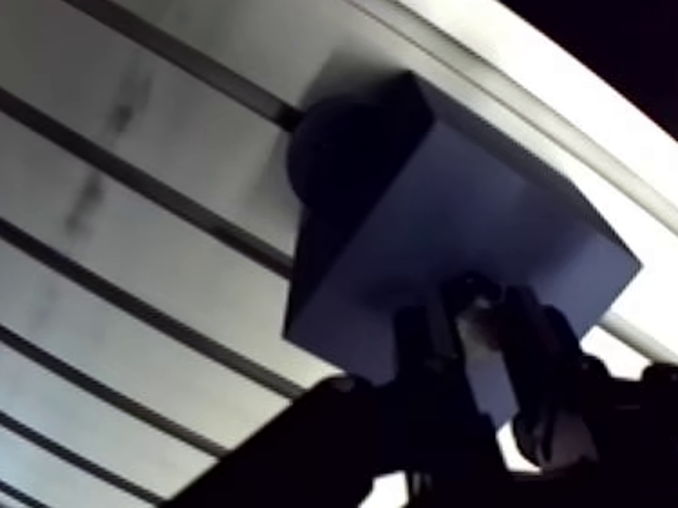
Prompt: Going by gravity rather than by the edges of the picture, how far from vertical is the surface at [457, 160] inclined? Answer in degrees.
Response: 81

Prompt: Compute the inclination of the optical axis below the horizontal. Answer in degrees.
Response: 64

